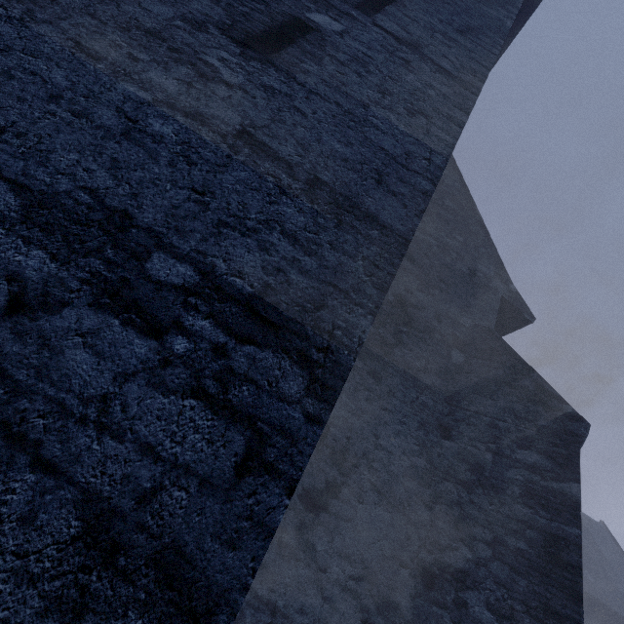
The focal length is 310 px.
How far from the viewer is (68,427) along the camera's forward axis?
3.38 feet

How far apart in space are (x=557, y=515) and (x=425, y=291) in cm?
312

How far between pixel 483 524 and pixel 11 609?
3.87 m

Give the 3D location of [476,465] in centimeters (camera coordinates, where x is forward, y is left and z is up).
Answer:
(366, -193, -180)

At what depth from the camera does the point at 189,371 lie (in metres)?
1.21

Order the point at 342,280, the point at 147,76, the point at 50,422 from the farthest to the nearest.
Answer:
the point at 147,76
the point at 342,280
the point at 50,422

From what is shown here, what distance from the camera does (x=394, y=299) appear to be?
15.7 ft

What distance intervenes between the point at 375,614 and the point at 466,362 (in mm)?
3136

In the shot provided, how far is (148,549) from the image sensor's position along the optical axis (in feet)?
3.14

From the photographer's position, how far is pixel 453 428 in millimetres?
4016

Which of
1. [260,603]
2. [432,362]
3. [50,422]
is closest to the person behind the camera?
[50,422]

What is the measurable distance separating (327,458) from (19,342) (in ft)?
10.3

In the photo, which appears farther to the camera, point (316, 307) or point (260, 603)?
point (260, 603)

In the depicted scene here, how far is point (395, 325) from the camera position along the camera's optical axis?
4.59m

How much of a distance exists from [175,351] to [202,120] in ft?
4.65

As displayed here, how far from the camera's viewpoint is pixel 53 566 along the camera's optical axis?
884 mm

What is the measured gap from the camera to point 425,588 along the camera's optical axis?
3080 mm

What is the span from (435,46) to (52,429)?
175 inches

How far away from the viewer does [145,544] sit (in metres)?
0.96

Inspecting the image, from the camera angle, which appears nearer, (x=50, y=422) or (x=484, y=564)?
(x=50, y=422)

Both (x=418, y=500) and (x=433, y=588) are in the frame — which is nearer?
(x=433, y=588)

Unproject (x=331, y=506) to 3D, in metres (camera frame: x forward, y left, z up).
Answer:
(3.33, -0.21, -2.08)

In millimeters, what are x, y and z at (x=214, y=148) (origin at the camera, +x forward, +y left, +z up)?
(1761, 547, 922)
